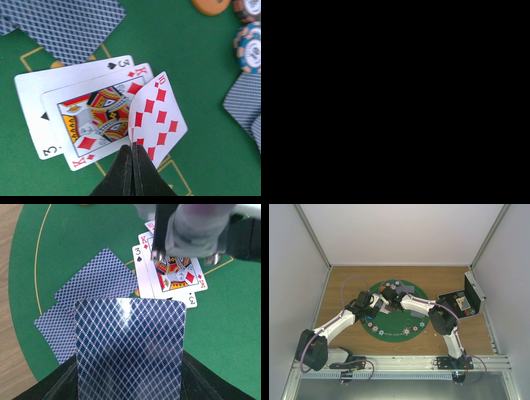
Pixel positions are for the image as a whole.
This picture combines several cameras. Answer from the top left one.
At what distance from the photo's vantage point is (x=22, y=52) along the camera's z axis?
10.9cm

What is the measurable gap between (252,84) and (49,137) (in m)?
0.204

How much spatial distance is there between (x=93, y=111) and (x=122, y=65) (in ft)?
0.141

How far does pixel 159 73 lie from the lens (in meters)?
0.141

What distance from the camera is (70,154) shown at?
0.115 m

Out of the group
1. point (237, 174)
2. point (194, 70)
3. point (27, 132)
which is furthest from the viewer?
point (237, 174)

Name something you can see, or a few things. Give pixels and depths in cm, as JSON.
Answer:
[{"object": "king", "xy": [94, 118], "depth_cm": 11.8}, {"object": "ten", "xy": [157, 118], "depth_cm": 13.3}, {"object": "chips", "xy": [250, 47], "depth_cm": 15.5}, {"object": "mat", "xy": [183, 41], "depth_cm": 14.7}, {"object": "face-down cards", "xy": [69, 24], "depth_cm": 11.4}]

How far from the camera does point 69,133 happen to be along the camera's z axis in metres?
0.113

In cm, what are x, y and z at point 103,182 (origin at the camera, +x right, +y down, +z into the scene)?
(-1.0, 2.9, 5.5)

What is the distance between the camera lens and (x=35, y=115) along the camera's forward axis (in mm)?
107

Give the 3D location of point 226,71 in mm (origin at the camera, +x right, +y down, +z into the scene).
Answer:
(98, -28, 164)

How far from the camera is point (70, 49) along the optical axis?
11.6 centimetres

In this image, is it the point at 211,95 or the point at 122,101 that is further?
the point at 211,95

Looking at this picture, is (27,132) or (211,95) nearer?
(27,132)

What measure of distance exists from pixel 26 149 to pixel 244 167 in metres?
0.215

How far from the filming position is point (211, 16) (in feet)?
0.513

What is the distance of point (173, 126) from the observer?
0.141 m

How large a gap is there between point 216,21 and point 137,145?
0.149 metres
